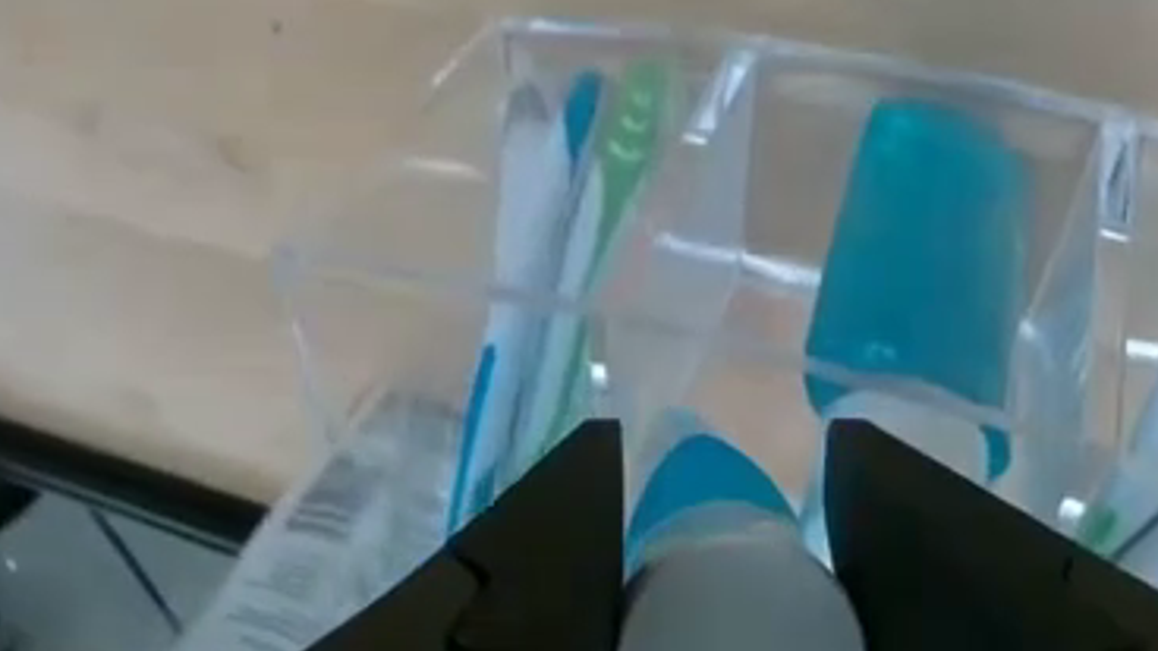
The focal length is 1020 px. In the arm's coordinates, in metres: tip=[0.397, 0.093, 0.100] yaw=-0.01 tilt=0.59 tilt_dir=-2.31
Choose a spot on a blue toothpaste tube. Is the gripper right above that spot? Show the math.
Blue toothpaste tube: at (722, 643)
Where the gripper would land: (930, 6)
Offset right in the image ~ 0.008 m (measured in the arm's xy plane; from this camera angle, the point appears left of the landing spot)
Offset up in the image ~ 0.006 m (measured in the arm's xy plane; from this camera angle, the point appears below the landing spot)
Image right, in the arm's axes = (cos(yaw), sin(yaw)) = (cos(-0.01), sin(-0.01)) = (1.000, -0.010)
Image up, in the arm's axes = (-sin(yaw), cos(yaw)) = (0.010, 1.000)
Move = offset right * image right + offset up * image up = 0.008 * (1.000, -0.010) + 0.006 * (0.010, 1.000) = (0.008, 0.006) m
Goal = tip + move = (0.397, 0.093) + (0.008, 0.006) = (0.405, 0.099) m
Distance to move = sqrt(0.008**2 + 0.006**2) = 0.010 m
Lined up (within 0.02 m)? 0.010 < 0.02, so yes
